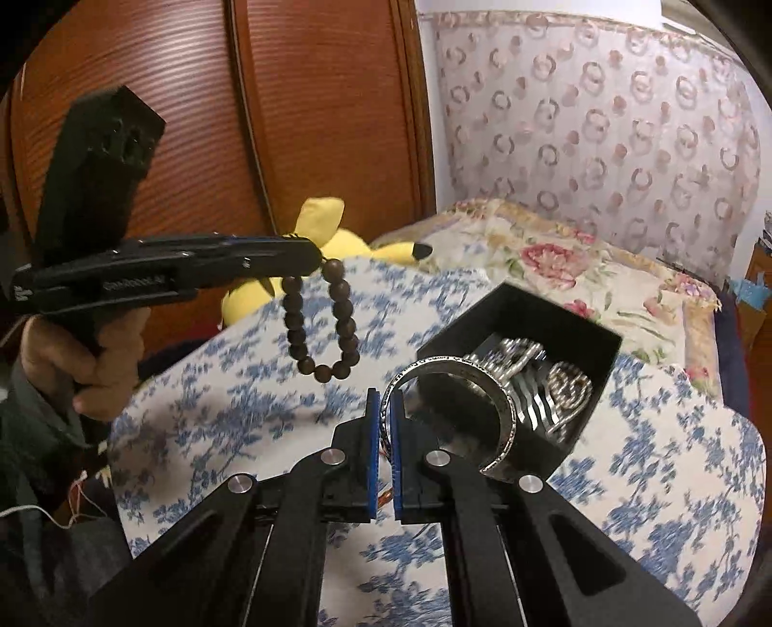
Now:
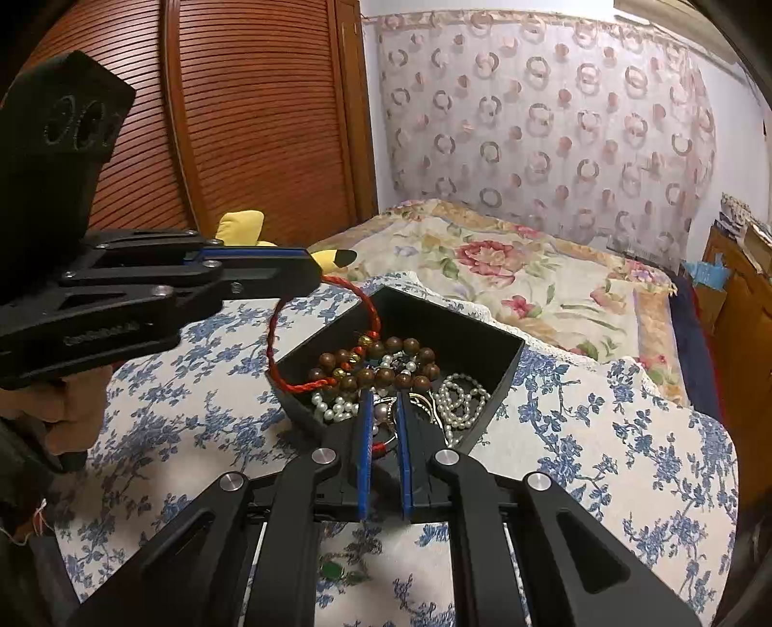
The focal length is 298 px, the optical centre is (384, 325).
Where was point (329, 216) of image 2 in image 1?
[395, 209]
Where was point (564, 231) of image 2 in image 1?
[617, 238]
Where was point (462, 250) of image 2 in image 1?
[526, 251]
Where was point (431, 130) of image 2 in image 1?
[490, 130]
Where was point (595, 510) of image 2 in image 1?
[666, 481]
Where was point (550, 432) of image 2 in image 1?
[633, 416]
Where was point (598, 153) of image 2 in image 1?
[652, 162]
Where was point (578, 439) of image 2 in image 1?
[653, 423]
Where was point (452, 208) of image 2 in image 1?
[514, 208]
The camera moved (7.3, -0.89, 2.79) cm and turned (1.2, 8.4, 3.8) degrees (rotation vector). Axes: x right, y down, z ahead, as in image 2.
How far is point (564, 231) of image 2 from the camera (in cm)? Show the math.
Match in image 1: (617, 238)
Lens distortion: too large to triangulate
Depth ≈ 161.8 cm
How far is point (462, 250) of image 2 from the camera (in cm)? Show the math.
Match in image 1: (526, 251)
Lens distortion: too large to triangulate
Depth ≈ 104.1 cm
